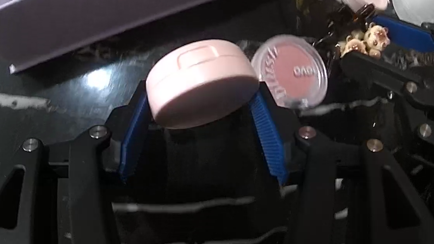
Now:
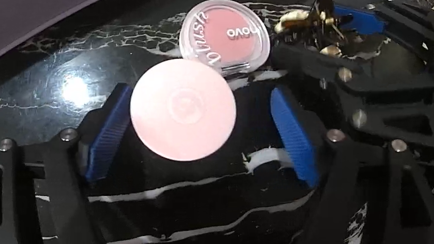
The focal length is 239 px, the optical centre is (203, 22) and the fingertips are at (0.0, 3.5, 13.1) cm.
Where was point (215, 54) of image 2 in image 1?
[281, 89]
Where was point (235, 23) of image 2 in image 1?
[301, 61]
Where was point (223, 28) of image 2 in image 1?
[291, 65]
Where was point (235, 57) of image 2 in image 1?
[298, 93]
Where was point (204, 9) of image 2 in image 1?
[275, 44]
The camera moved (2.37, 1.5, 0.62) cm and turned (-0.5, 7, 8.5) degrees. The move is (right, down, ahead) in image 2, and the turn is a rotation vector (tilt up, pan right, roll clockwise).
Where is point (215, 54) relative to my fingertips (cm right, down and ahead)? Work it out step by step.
In image 1: (281, 89)
Lens distortion: too large to triangulate
Estimated depth ≈ 13.3 cm
Right of the camera = (x - centre x) × depth / focal length = (215 - 203) × 13.3 / 239 = 0.7 cm
Down from the camera = (y - centre y) × depth / focal length = (54 - 22) × 13.3 / 239 = 1.8 cm
From the fingertips = (right, down, depth) - fingertips = (0.7, 1.8, 13.3) - (0.0, 3.5, 13.1) = (0.7, -1.7, 0.2) cm
Would the fingertips close on that exact spot? maybe
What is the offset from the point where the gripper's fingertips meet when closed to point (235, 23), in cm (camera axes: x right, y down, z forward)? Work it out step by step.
In image 1: (301, 61)
Lens distortion: too large to triangulate
Estimated depth ≈ 14.9 cm
Right of the camera = (x - centre x) × depth / focal length = (235 - 203) × 14.9 / 239 = 2.0 cm
Down from the camera = (y - centre y) × depth / focal length = (23 - 22) × 14.9 / 239 = 0.1 cm
From the fingertips = (right, down, depth) - fingertips = (2.0, 0.1, 14.9) - (0.0, 3.5, 13.1) = (2.0, -3.4, 1.8) cm
Would the fingertips close on that exact spot? no
